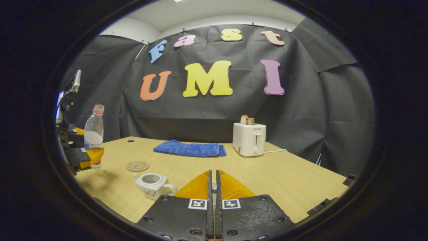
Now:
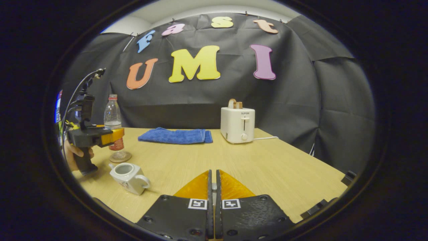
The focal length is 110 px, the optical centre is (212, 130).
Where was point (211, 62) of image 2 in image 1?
[224, 78]
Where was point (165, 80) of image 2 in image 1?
[179, 94]
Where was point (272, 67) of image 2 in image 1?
[281, 82]
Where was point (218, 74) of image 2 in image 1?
[231, 90]
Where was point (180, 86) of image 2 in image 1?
[194, 100]
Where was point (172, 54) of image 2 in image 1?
[186, 68]
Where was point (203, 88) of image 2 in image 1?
[216, 104]
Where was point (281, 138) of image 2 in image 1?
[289, 150]
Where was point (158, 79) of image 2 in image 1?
[172, 92]
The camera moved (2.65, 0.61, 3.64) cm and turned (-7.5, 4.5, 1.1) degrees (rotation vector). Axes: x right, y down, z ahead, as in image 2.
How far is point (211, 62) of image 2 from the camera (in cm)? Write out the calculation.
In image 1: (224, 78)
Lens distortion: too large to triangulate
Estimated depth: about 60.1 cm
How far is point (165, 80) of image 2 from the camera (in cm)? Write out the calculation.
In image 1: (179, 94)
Lens distortion: too large to triangulate
Estimated depth: about 68.0 cm
